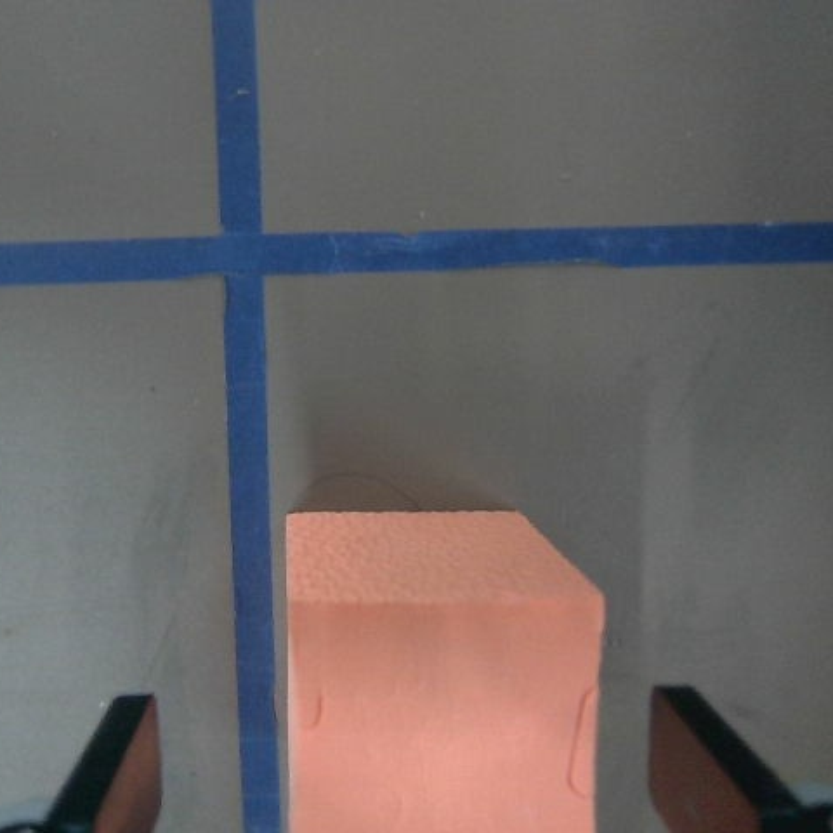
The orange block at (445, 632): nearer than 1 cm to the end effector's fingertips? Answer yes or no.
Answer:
no
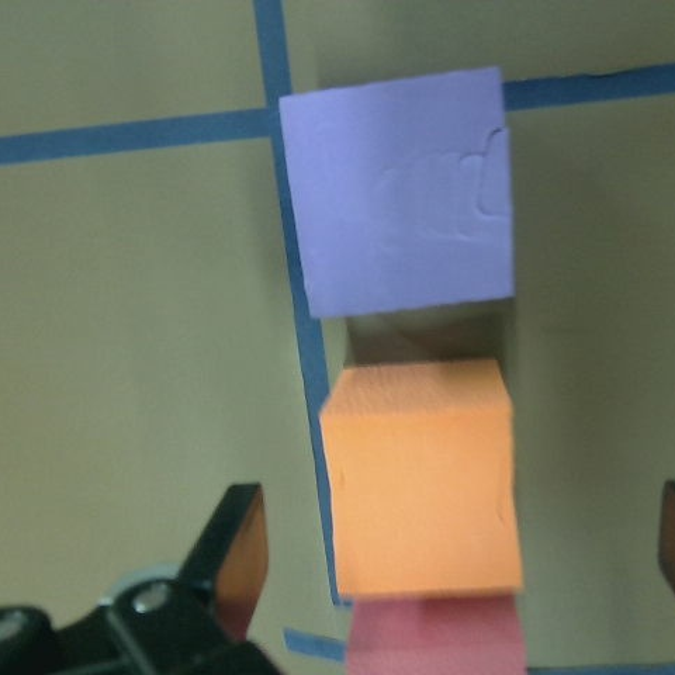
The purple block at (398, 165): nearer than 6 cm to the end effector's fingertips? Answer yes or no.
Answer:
no
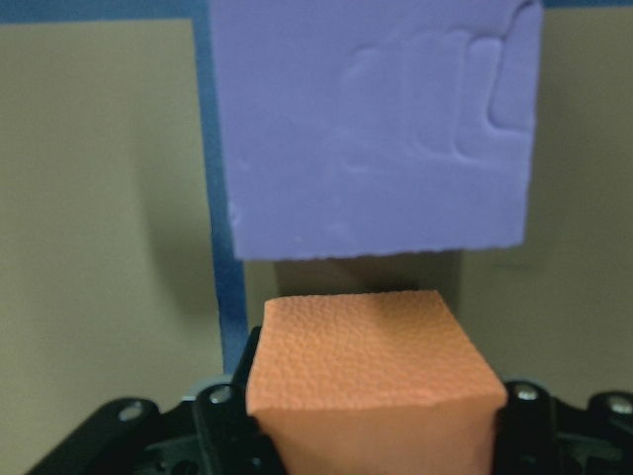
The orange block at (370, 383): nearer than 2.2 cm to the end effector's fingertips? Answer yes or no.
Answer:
no
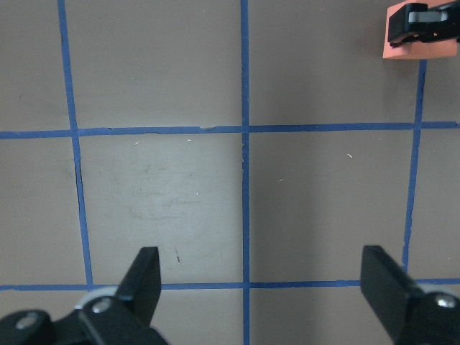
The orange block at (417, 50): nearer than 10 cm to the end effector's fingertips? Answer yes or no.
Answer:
no
